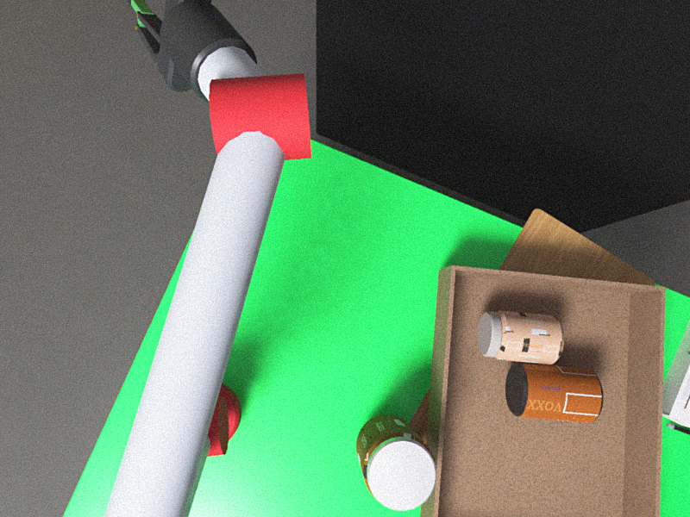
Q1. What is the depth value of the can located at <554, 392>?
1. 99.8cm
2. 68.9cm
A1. 2

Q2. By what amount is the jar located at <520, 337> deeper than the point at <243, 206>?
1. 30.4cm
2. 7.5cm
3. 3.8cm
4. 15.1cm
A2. 1

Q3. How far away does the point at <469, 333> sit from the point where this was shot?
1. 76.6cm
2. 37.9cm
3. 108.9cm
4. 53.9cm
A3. 1

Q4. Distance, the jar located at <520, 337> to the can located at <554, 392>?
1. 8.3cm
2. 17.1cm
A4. 1

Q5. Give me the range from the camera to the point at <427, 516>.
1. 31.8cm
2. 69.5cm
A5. 2

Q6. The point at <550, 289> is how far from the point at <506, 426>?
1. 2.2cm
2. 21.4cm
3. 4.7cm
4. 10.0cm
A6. 2

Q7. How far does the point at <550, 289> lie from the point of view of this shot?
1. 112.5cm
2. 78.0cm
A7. 2

